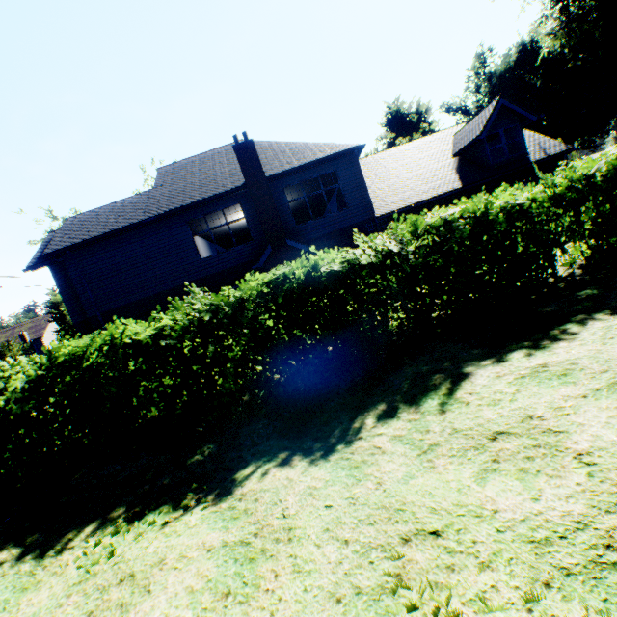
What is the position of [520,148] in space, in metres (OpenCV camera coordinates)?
(11.10, -8.37, 16.19)

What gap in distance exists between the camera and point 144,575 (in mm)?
3018

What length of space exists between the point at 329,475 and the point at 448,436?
1430 millimetres

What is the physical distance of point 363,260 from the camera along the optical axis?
17.9 ft

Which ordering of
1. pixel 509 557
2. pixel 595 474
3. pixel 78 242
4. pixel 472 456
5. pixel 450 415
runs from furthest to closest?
pixel 78 242
pixel 450 415
pixel 472 456
pixel 595 474
pixel 509 557

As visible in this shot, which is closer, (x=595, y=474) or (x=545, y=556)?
(x=545, y=556)

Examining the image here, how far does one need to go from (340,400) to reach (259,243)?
11.7 m

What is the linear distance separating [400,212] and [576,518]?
14714 millimetres

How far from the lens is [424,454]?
11.1ft

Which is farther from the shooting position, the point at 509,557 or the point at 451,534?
the point at 451,534

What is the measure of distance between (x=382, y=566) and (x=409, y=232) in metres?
5.25

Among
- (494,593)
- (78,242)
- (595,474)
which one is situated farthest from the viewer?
(78,242)

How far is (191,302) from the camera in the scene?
19.4ft

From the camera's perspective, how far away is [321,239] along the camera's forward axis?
15.5m

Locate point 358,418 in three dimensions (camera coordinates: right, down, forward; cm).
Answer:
(72, 160, 446)

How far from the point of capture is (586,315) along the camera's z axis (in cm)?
473

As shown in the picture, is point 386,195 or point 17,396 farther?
point 386,195

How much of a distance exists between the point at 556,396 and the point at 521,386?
1.25ft

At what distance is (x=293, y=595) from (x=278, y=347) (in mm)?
3900

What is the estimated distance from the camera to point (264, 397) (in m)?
5.96

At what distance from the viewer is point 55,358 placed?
5680 millimetres

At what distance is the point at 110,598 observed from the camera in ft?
9.57

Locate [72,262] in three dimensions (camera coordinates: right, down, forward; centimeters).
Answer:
(-1145, -223, 1499)
